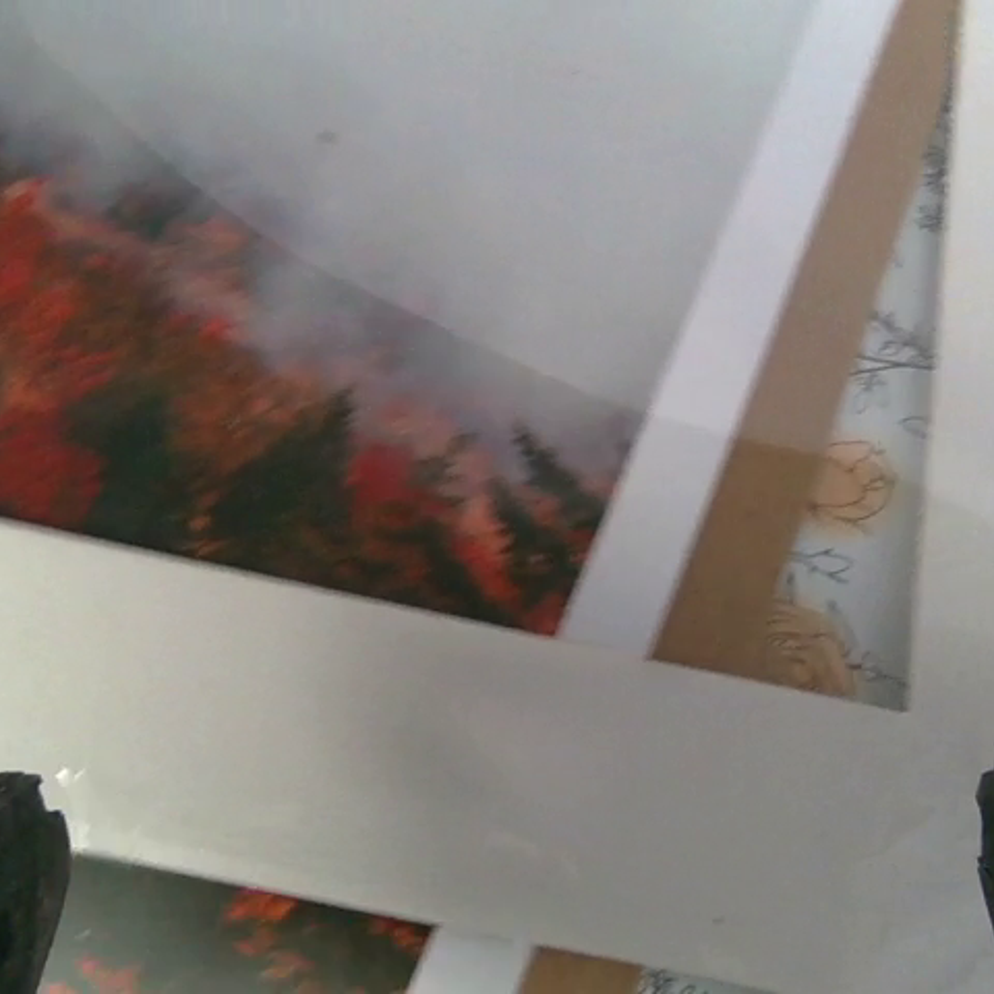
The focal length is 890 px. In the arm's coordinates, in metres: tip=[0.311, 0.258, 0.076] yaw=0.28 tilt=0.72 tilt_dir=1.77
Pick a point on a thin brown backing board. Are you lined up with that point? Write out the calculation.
Thin brown backing board: pixel (717, 622)
Spot straight below the gripper: (468, 795)
Offset right in the image ≈ 0.046 m
Offset up in the image ≈ 0.029 m
Image right, in the arm's axes = (cos(yaw), sin(yaw)) = (cos(0.28), sin(0.28)) = (0.961, 0.276)
Image up, in the arm's axes = (-sin(yaw), cos(yaw)) = (-0.276, 0.961)
Move = offset right × image right + offset up × image up = 0.046 × (0.961, 0.276) + 0.029 × (-0.276, 0.961) = (0.036, 0.041) m
New position = tip + move = (0.311, 0.258) + (0.036, 0.041) = (0.347, 0.299) m
Distance to move = √(0.036² + 0.041²) = 0.055 m
Lined up (within 0.02 m)? 0.055 ≥ 0.02, so no
